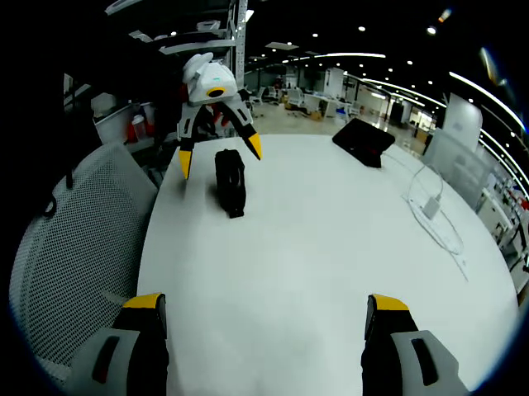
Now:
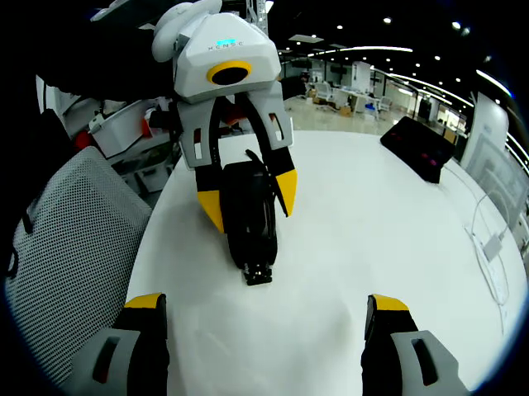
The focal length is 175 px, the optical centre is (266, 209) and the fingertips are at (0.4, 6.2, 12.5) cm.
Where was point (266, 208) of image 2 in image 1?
[239, 172]
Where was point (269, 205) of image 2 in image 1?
[241, 171]
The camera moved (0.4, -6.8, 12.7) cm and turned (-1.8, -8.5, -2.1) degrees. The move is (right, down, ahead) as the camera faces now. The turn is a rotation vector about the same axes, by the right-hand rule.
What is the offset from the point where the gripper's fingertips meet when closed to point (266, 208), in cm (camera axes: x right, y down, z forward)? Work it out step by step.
Same point in image 1: (239, 172)
Lens distortion: small
Corrected for the turn = (239, 172) rotated by (1.8, 8.5, 2.1) degrees = (267, 166)
Parallax in y = 166 − 208 = -42 px
Pixels from centre = 166 − 209 = -43 px
Depth = (focal length × move down − pixels from centre × move ahead) / parallax = (175 × (-6.8) − (-43) × 12.7) / (-42) = (-1190 − (-546.1)) / (-42) = -643.9 / (-42) = 15.3 cm
Right of the camera = (x − centre x) × depth / focal length = (266 − 266) × 15.3 / 175 = 0.0 cm
Down from the camera = (y − centre y) × depth / focal length = (208 − 209) × 15.3 / 175 = -0.1 cm
Offset = (right, down, depth) − fingertips = (0.0, -0.1, 15.3) − (0.4, 6.2, 12.5) = (-0.4, -6.3, 2.8) cm
Would the fingertips close on that exact spot? no
